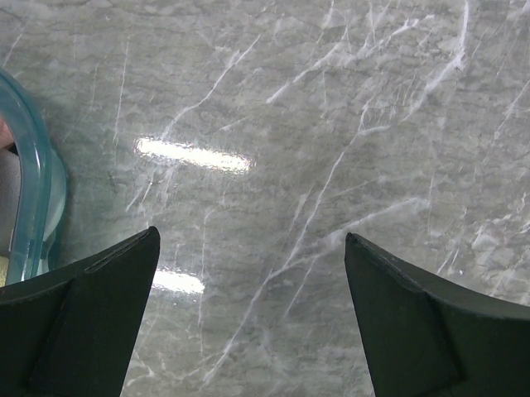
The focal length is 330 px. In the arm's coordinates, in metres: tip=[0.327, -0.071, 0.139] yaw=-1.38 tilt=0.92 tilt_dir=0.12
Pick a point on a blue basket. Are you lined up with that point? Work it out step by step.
Blue basket: pixel (34, 198)
Spot straight below the gripper: (243, 226)
Gap right in the picture ≈ -0.123 m
Gap up in the picture ≈ 0.019 m
Picture right, in the arm's axes = (cos(yaw), sin(yaw)) = (cos(-1.38), sin(-1.38)) = (0.190, -0.982)
Picture up, in the arm's axes = (-sin(yaw), cos(yaw)) = (0.982, 0.190)
Move = gap right × picture right + gap up × picture up = -0.123 × (0.190, -0.982) + 0.019 × (0.982, 0.190) = (-0.005, 0.124) m
New position = tip + move = (0.327, -0.071) + (-0.005, 0.124) = (0.322, 0.053) m
Length of the move = √((-0.005)² + 0.124²) = 0.124 m
Lined up (within 0.02 m)? 0.124 ≥ 0.02, so no
